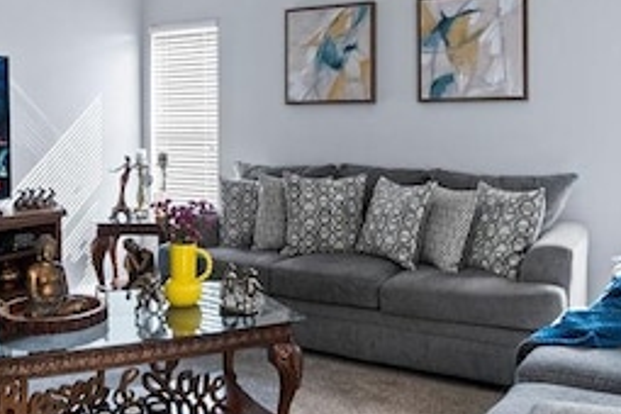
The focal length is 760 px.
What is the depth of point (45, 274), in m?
2.90
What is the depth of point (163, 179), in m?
5.68
